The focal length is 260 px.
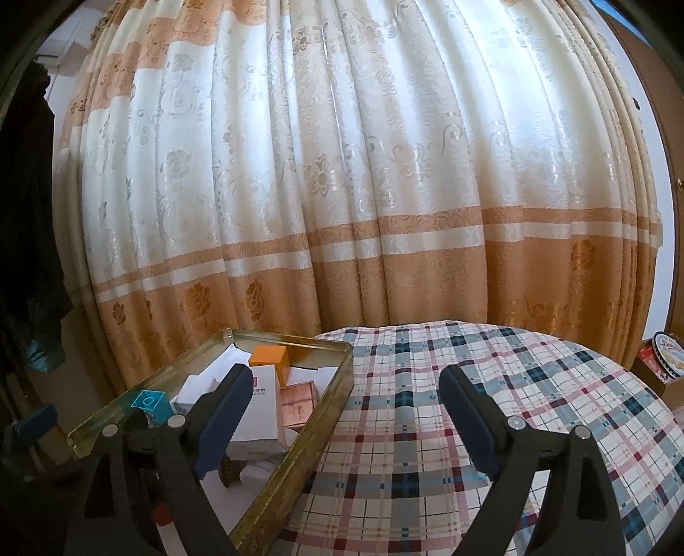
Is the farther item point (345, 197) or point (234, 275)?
point (234, 275)

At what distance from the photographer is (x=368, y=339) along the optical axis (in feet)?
1.30

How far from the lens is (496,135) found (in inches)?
14.22

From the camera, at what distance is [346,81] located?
0.37m

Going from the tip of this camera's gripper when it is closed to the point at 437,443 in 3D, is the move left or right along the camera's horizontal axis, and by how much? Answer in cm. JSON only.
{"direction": "right", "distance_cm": 8.0}

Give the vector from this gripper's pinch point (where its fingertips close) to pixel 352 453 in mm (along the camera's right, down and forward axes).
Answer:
(5, 102, 70)

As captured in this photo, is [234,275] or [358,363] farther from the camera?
[234,275]

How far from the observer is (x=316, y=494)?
159 millimetres

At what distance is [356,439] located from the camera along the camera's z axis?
0.22 metres

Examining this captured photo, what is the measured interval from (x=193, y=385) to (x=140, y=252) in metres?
0.53

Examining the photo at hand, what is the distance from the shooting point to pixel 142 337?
0.67 m

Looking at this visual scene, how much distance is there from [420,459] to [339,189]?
0.42 m

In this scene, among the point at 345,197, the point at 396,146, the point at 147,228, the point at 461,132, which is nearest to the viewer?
the point at 461,132

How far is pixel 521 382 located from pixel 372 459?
0.18 m

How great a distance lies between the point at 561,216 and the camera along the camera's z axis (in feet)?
1.32

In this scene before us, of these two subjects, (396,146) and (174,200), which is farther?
(174,200)

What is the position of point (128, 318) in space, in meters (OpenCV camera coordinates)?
(-0.705, 0.077, 0.639)

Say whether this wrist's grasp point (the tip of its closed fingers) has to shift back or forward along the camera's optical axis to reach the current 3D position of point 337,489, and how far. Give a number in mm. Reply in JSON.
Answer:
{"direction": "forward", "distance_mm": 33}

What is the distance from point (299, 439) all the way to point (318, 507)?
59mm

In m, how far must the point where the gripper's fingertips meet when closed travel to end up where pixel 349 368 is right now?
0.16

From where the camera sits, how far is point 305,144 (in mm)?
432

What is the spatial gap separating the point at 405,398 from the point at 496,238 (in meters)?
0.35

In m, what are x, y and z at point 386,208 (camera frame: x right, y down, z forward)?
(0.070, -0.145, 0.421)

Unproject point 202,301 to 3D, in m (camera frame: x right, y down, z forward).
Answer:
(-0.351, 0.017, 0.579)

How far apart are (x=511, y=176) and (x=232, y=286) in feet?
1.90

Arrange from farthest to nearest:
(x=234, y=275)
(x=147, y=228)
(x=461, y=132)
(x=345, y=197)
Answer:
(x=147, y=228) → (x=234, y=275) → (x=345, y=197) → (x=461, y=132)

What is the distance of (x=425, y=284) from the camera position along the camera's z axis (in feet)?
1.48
